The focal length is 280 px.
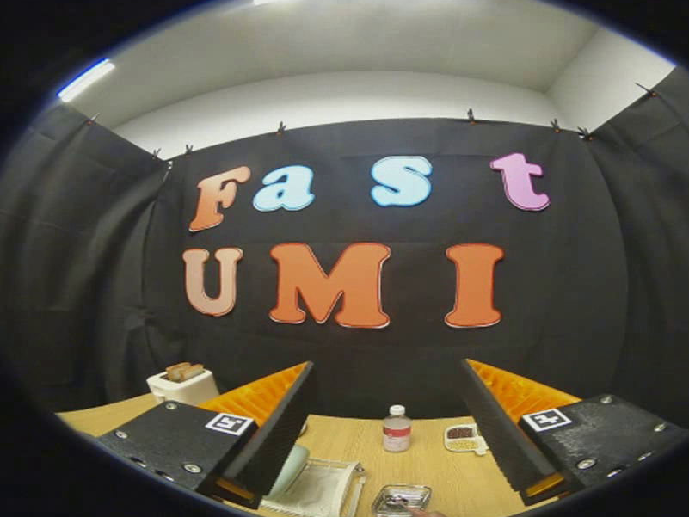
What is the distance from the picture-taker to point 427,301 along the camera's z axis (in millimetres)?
781

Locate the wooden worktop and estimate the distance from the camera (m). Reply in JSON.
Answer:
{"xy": [440, 472], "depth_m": 0.421}

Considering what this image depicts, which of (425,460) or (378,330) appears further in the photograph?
(378,330)

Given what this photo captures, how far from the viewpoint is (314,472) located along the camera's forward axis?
0.455 meters

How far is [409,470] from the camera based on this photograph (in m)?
0.450

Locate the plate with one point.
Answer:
[290,470]

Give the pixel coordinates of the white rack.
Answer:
(320, 489)

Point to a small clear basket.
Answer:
(402, 501)

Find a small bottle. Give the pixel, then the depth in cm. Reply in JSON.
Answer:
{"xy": [396, 428], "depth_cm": 52.1}

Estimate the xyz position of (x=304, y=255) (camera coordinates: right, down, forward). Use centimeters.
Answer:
(-12.7, -1.0, 89.5)

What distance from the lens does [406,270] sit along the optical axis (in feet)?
2.657

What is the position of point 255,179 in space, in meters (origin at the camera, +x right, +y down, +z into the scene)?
(-0.346, -0.347, 1.011)

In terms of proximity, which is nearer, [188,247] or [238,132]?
[188,247]

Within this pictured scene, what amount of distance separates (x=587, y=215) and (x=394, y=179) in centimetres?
69.5

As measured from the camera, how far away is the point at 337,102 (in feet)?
6.040

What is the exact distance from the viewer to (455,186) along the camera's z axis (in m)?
0.818

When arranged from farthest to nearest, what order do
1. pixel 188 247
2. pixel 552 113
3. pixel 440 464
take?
pixel 552 113 > pixel 188 247 > pixel 440 464

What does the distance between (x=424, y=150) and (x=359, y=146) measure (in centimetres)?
22.8

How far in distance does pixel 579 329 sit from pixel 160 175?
188.0 cm

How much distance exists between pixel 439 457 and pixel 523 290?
596 millimetres

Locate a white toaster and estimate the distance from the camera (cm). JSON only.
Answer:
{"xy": [185, 390], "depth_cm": 59.5}

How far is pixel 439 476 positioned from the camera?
15.97 inches

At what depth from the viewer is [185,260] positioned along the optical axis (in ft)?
3.393
